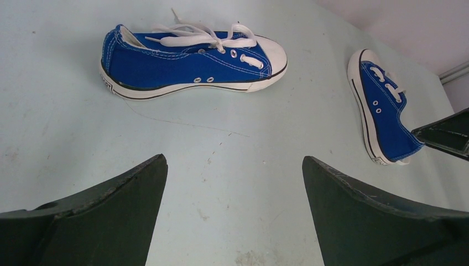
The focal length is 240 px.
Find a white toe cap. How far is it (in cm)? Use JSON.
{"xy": [274, 51], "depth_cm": 34.0}
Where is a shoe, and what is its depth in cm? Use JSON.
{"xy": [391, 144], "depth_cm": 39.5}
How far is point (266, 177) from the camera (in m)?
0.302
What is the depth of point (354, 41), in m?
0.571
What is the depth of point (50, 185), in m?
0.197
